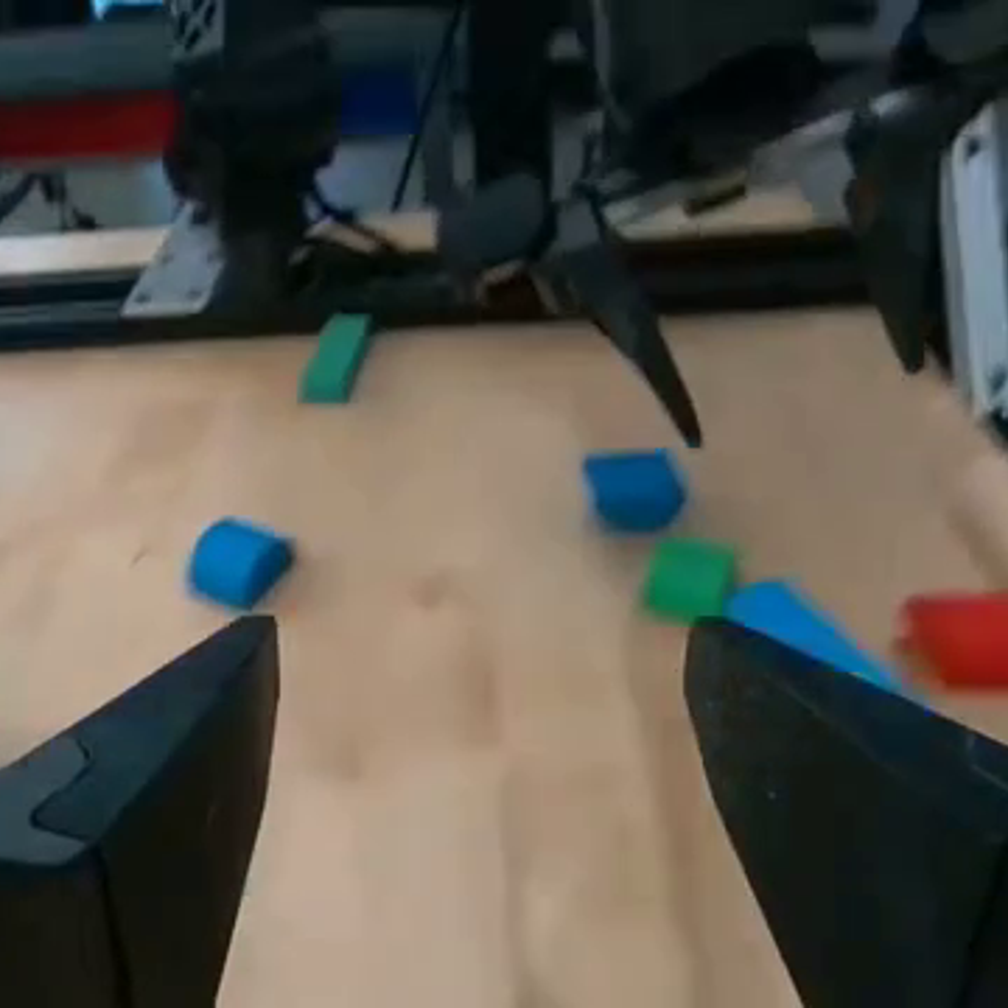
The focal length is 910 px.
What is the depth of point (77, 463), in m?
0.458
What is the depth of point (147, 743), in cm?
7.4
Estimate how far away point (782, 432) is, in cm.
43.0
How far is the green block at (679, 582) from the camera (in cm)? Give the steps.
Real size ≈ 3.2 cm
Opposite edges: (645, 582), (735, 582)
Apparent size = 735 − 645 = 90 px
Depth = focal length × real size / apparent size = 910 × 3.2 / 90 = 32.4 cm
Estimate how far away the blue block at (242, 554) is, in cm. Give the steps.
Real size ≈ 3.4 cm
Opposite edges: (221, 603), (255, 527)
Apparent size = √((255 − 221)² + (603 − 527)²) = 83 px
Depth = focal length × real size / apparent size = 910 × 3.4 / 83 = 37.3 cm
